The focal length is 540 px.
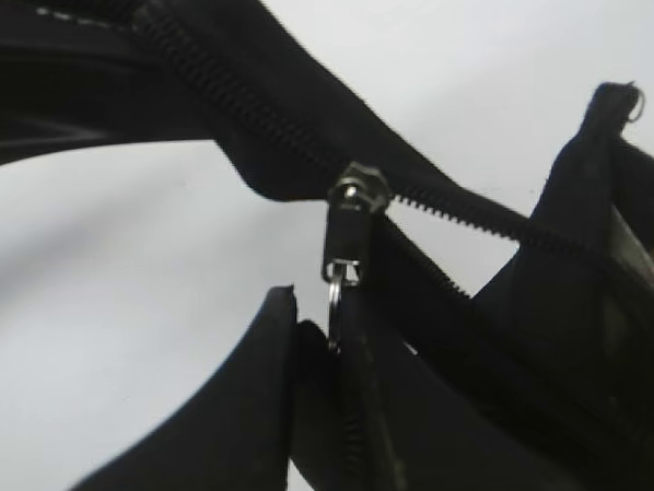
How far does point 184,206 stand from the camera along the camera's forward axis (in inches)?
15.06

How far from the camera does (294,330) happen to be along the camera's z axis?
0.10m

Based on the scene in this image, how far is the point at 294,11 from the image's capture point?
0.46 m

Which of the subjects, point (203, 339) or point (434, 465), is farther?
point (203, 339)

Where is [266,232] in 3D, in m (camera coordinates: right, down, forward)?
(-0.040, -0.009, 0.354)

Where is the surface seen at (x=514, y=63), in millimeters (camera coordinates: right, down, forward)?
(130, -126, 370)

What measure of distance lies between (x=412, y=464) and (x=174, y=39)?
84 millimetres

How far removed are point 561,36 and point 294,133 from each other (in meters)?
0.34

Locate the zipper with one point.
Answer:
(355, 211)

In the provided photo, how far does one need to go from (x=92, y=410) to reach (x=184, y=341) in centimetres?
6.6

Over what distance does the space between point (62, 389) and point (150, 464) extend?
0.32 meters

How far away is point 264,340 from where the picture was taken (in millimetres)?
94

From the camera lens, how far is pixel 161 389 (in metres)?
0.32

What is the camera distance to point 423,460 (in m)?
0.06

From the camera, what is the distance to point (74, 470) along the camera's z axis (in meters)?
0.31

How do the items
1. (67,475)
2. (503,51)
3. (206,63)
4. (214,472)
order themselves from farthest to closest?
(503,51) > (67,475) > (206,63) > (214,472)

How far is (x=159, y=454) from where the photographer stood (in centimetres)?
6.5

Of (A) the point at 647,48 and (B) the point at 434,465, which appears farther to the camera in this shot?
(A) the point at 647,48
